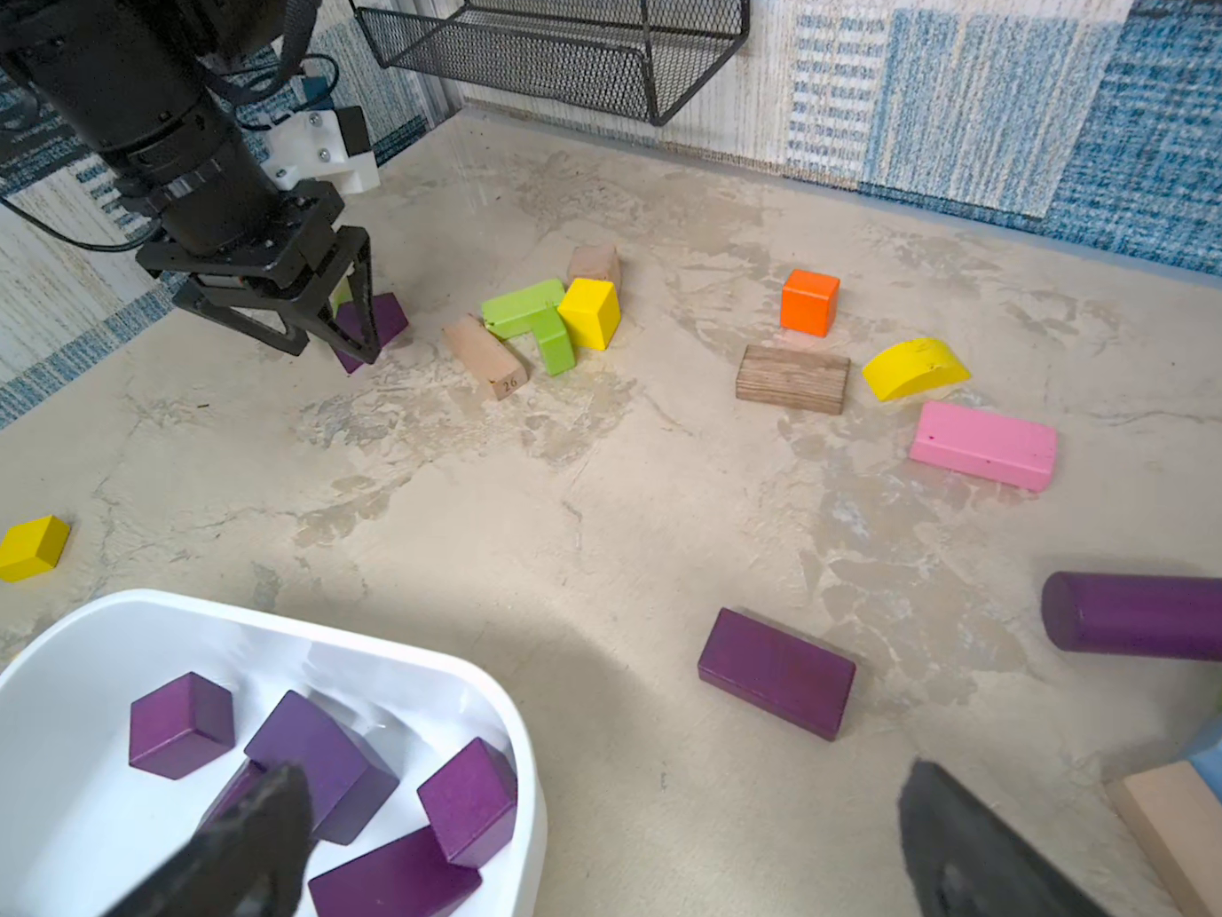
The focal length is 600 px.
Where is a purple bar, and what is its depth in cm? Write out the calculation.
Pixel: (775, 673)
Endpoints: (761, 708), (797, 634)
Size in pixels = √((797 − 761)² + (708 − 634)²) = 82 px
True size ≈ 3.3 cm
Depth = focal length × true size ÷ size in pixels = 600 × 3.3 ÷ 82 = 24.1 cm
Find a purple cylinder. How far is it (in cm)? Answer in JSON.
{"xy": [1152, 615], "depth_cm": 22.7}
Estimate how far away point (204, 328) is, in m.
0.502
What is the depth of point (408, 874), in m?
0.223
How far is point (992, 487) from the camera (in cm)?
29.8
